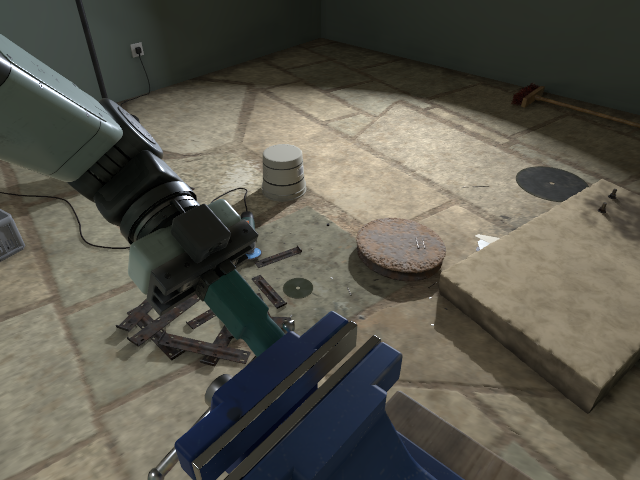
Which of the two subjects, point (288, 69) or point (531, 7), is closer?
point (531, 7)

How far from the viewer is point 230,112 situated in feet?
10.585

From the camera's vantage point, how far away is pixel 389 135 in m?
2.954

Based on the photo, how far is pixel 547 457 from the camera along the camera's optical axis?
1347 mm

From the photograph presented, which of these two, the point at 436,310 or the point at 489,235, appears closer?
the point at 436,310

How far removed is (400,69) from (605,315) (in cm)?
280.1

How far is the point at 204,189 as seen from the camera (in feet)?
8.065

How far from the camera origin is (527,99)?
323.7 cm

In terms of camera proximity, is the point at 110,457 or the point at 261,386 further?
the point at 110,457

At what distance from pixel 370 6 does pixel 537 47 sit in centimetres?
144.7

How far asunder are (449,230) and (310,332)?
6.331 feet

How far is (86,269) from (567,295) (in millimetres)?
1819

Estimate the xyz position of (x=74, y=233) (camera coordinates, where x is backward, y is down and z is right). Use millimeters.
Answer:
(-2163, -29, -1080)

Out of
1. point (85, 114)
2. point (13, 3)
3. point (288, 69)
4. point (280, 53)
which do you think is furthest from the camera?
point (280, 53)

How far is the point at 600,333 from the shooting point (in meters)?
1.578

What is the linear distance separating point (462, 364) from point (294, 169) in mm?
1172

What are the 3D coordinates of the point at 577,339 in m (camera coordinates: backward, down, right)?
(-1.558, 0.315, 0.816)

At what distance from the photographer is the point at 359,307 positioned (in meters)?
1.803

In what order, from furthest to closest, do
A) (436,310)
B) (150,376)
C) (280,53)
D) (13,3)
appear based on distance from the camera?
(280,53) → (13,3) → (436,310) → (150,376)

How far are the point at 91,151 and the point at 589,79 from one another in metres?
3.677

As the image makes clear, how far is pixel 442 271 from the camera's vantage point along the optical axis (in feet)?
5.972

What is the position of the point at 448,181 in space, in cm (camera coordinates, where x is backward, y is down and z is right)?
(-252.4, -30.0, 66.0)

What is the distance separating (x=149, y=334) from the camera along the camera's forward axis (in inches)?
66.27
